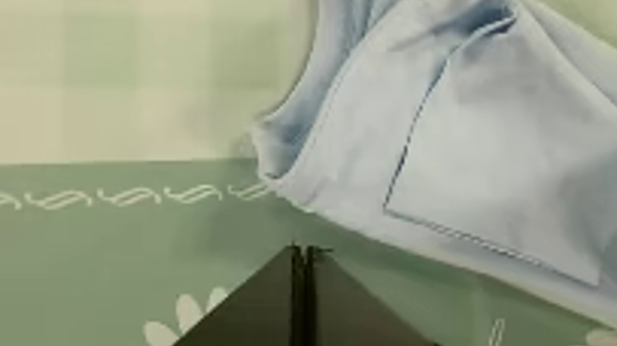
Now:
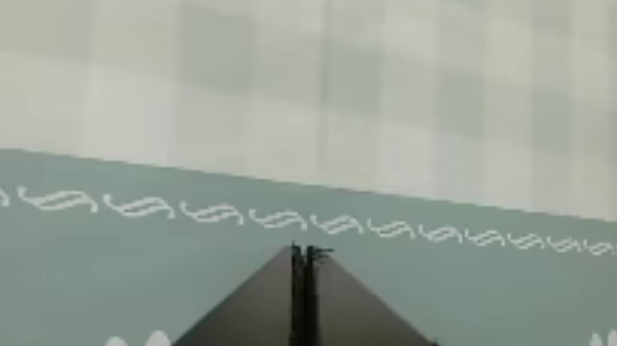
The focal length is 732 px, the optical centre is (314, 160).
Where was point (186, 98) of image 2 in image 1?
[217, 104]
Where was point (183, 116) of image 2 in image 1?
[216, 120]
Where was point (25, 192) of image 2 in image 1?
[99, 200]
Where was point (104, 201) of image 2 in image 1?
[161, 198]
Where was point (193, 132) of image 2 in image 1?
[226, 131]
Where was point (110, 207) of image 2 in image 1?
[166, 202]
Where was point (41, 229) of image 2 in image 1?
[114, 226]
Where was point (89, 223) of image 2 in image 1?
[151, 216]
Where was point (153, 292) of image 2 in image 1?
[208, 264]
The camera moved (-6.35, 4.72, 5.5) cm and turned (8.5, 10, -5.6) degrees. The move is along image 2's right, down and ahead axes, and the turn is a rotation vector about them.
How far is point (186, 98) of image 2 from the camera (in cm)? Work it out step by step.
Same point in image 1: (217, 104)
Lens distortion: small
Corrected for the turn = (217, 104) rotated by (-8.5, -10, 5.6) degrees = (84, 197)
Shift in x = 84 - 186 = -102 px
Pixels from centre = 84 - 314 = -230 px
Depth = (focal length · move right - pixels from centre · move ahead) / shift = (732 · (-6.35) - (-230) · 5.5) / (-102) = (-4648.2 - (-1265)) / (-102) = -3383.2 / (-102) = 33.2 cm
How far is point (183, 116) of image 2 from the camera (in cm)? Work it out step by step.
Same point in image 1: (216, 120)
Lens distortion: small
Corrected for the turn = (216, 120) rotated by (-8.5, -10, 5.6) degrees = (80, 213)
Shift in x = 80 - 183 = -103 px
Pixels from centre = 80 - 314 = -234 px
Depth = (focal length · move right - pixels from centre · move ahead) / shift = (732 · (-6.35) - (-234) · 5.5) / (-103) = (-4648.2 - (-1287)) / (-103) = -3361.2 / (-103) = 32.6 cm
